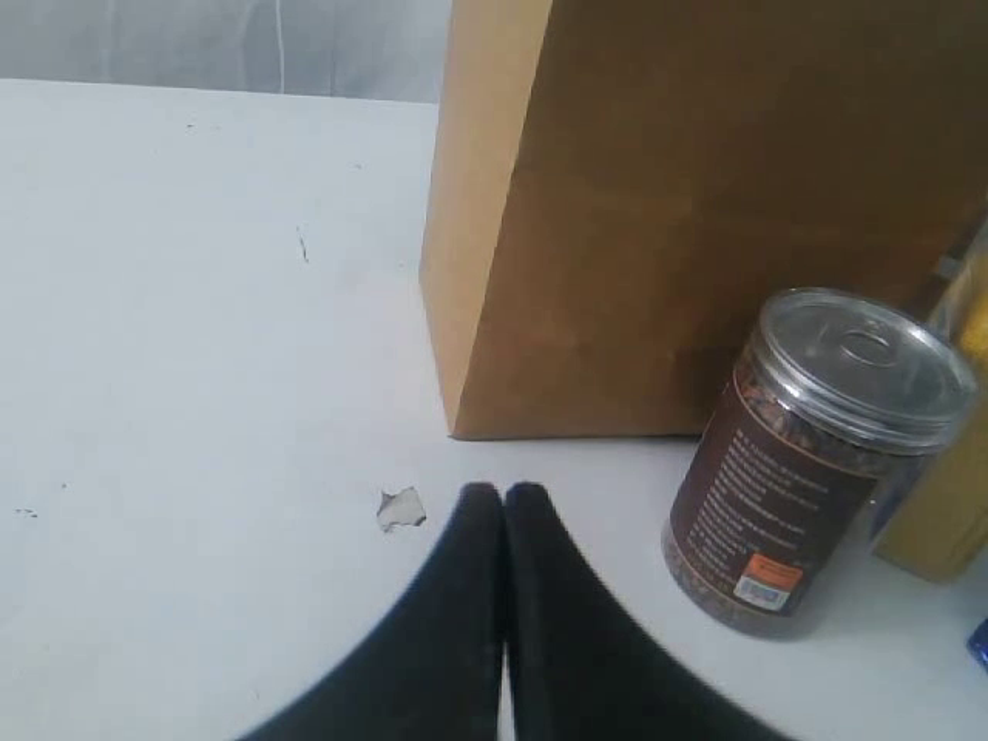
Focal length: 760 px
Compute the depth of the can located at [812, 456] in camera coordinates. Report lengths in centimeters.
25.4
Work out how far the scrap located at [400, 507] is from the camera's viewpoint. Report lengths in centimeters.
32.6
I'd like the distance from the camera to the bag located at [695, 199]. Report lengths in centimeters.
29.1
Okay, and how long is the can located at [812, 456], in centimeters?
13.8
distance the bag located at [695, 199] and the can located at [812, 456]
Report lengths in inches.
4.1
